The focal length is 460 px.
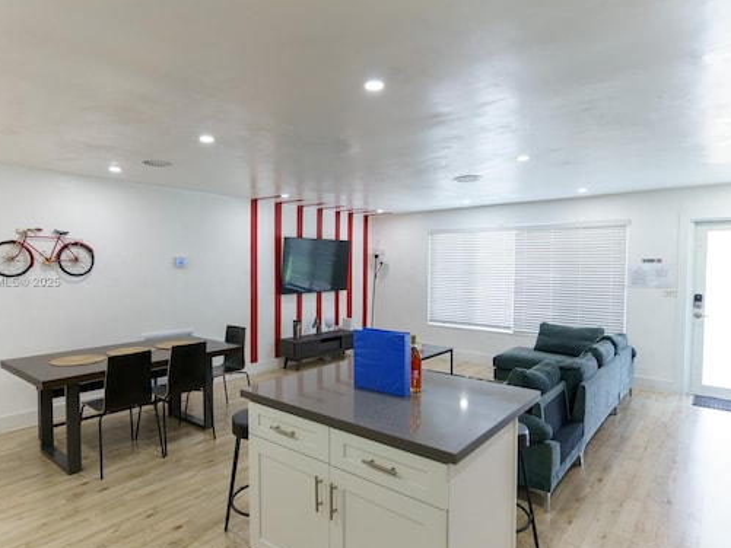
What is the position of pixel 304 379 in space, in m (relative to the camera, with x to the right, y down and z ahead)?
(-0.35, 0.59, 2.53)

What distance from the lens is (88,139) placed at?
10.7ft

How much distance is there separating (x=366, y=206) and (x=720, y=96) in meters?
4.73

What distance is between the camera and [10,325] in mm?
4117

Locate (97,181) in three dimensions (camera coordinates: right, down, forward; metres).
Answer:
(-2.84, -0.98, 4.70)

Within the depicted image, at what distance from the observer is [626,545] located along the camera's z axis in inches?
103

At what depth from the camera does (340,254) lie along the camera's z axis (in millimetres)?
7472

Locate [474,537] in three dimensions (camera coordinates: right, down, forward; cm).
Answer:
(43, 104, 181)

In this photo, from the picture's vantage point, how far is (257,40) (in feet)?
6.16

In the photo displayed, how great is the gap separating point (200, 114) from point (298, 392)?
177 cm

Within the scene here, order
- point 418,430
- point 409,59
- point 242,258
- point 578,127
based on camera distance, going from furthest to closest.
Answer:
point 242,258, point 578,127, point 409,59, point 418,430

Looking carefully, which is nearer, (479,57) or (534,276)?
(479,57)

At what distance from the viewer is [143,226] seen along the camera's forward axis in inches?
201

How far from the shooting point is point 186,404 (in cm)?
472

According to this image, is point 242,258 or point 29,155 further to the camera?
point 242,258

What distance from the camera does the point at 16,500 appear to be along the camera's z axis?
9.48ft

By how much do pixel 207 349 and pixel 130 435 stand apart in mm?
1010

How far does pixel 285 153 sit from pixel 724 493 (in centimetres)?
402

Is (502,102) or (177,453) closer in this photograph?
(502,102)

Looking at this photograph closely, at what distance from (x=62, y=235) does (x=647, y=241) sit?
6646mm

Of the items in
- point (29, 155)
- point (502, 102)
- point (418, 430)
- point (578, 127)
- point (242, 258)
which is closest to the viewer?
point (418, 430)

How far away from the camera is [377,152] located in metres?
3.70

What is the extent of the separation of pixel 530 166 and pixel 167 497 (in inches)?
158
